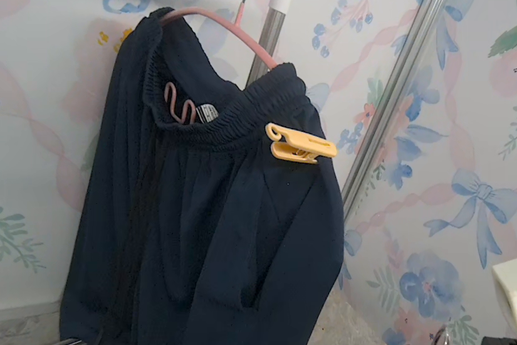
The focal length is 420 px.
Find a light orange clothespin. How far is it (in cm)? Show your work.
Position in the image: (300, 147)
Opposite edges: (271, 139), (332, 157)
Size in pixels = sqrt((332 - 271)^2 + (157 - 139)^2) = 64 px
Physical size: about 5.2 cm
Distance = focal length * physical size / size in pixels = 420 * 5.2 / 64 = 34.1 cm
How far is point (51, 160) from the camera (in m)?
0.585
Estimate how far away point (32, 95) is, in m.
0.535
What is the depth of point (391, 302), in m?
0.984
